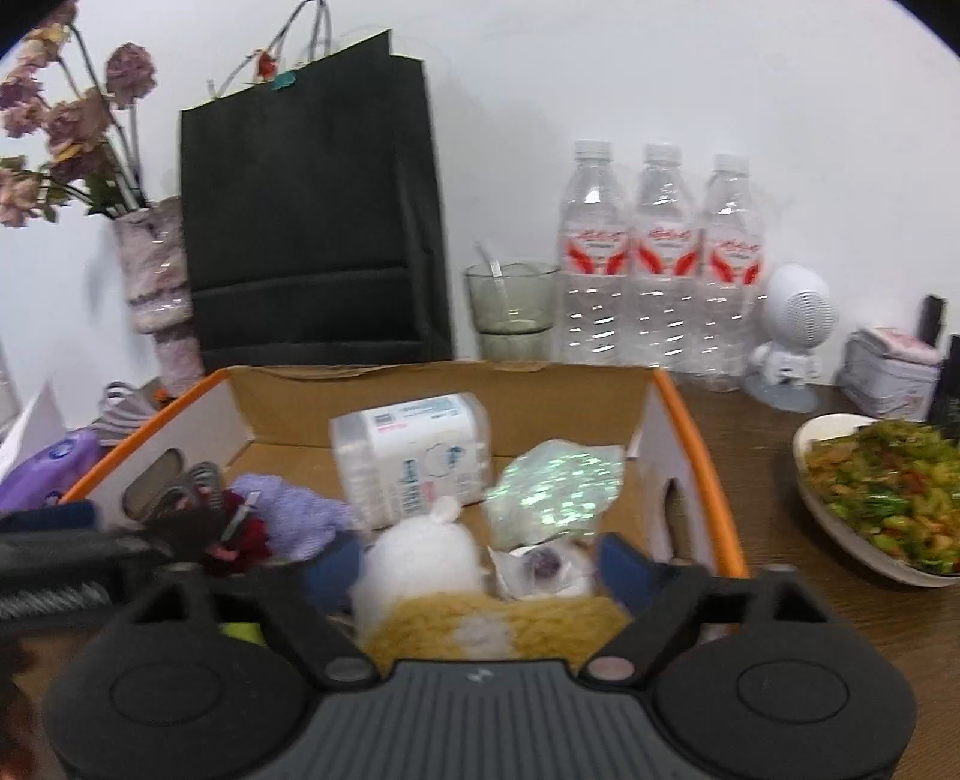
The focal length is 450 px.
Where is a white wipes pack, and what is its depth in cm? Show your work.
Location: (414, 462)
Edge pixels: (340, 477), (488, 439)
Size in pixels = sqrt((488 - 340)^2 + (477 - 439)^2) = 153 px
Actual size ≈ 8.3 cm
Depth = focal length * actual size / size in pixels = 450 * 8.3 / 153 = 24.4 cm
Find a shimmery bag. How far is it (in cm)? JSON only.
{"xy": [552, 486], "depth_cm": 20.6}
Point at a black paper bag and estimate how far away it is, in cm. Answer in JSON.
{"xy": [312, 227], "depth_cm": 32.9}
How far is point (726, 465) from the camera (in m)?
0.291
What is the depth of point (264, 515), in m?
0.233
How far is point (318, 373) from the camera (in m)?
0.306
